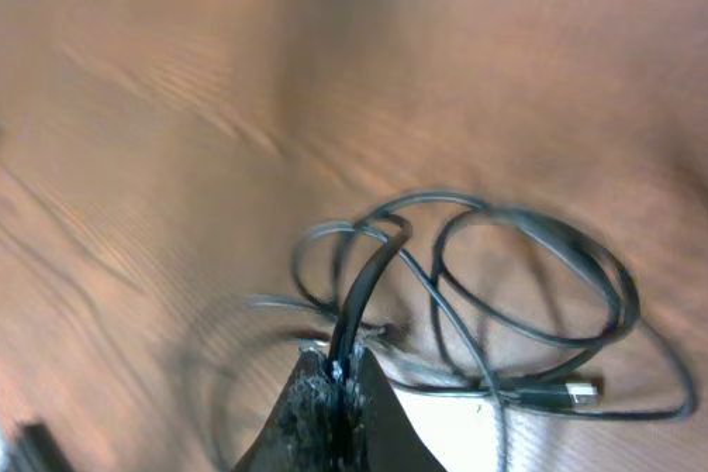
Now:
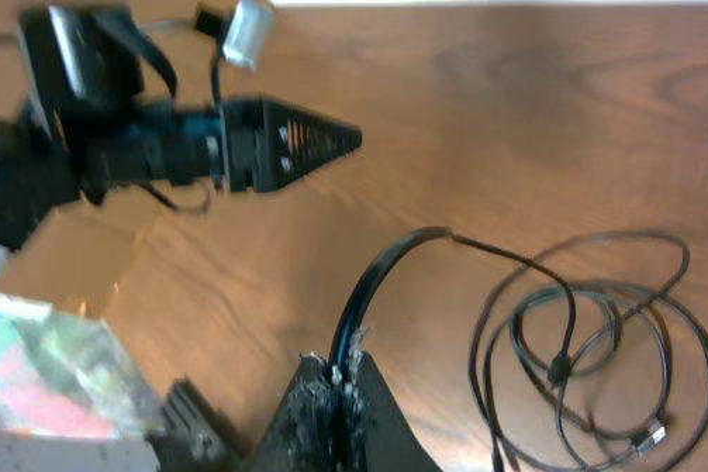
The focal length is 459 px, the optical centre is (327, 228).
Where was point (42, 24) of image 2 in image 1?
moved
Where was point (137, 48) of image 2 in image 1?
moved
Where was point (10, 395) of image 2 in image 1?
out of view
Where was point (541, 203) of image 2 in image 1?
[610, 144]
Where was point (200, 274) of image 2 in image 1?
[53, 256]
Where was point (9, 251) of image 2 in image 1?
moved
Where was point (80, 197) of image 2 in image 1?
moved
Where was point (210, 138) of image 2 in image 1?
out of view
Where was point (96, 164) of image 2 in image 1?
moved
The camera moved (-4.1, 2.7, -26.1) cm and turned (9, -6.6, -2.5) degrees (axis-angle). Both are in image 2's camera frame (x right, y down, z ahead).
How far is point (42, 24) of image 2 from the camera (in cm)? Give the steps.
Match in image 1: it moved, so can't triangulate
Depth: about 26.3 cm
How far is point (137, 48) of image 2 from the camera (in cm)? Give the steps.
Match in image 1: it moved, so can't triangulate
Depth: about 29.1 cm
